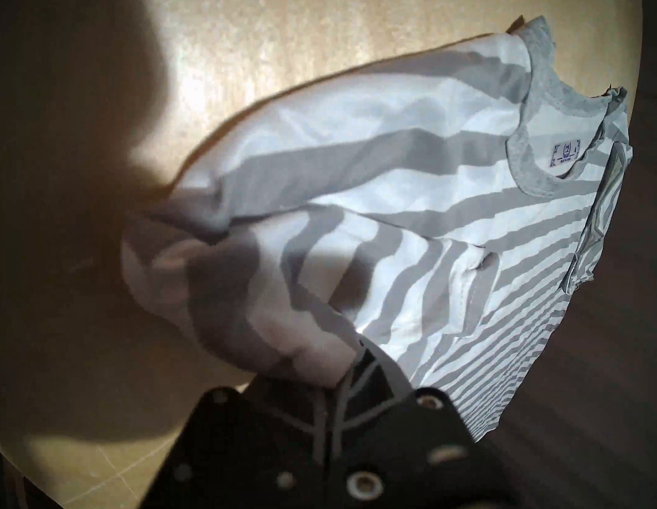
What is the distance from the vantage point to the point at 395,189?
97 millimetres

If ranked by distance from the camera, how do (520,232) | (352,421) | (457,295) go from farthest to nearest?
(520,232)
(457,295)
(352,421)

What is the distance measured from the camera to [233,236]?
0.219 ft

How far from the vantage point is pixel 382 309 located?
121 millimetres

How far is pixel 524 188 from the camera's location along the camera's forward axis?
15.9cm

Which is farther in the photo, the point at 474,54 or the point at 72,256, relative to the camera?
the point at 474,54

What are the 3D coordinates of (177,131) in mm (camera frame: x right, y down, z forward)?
(-31, -25, 59)

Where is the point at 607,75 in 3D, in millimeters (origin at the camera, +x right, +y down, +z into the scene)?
(226, -145, 186)

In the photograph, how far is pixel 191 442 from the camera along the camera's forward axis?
61 mm

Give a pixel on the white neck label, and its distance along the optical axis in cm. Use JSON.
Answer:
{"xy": [566, 153], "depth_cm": 17.9}

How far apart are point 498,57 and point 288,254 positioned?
95 mm

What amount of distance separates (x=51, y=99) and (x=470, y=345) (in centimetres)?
26.2

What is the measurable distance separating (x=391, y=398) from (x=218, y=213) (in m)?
0.06

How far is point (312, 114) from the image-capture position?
0.07 meters

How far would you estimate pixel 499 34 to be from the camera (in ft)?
0.30

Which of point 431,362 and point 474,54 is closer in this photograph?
point 474,54

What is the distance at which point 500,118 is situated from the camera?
0.363 feet

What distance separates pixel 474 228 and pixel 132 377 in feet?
0.50
